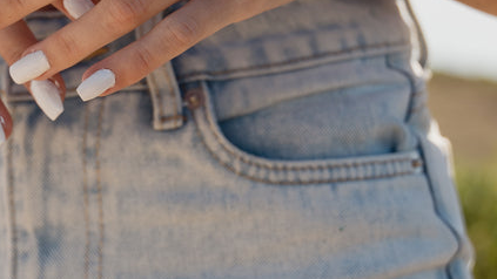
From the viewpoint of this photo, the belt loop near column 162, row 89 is 0.57 metres away.
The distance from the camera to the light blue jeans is 0.57 metres.
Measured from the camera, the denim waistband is 0.59 metres away.
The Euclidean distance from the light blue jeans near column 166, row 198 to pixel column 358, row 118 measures 0.11 metres.
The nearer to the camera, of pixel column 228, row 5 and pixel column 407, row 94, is pixel column 228, row 5.
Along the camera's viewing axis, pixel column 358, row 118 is 0.59 metres out.
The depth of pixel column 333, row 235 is 0.57 metres.
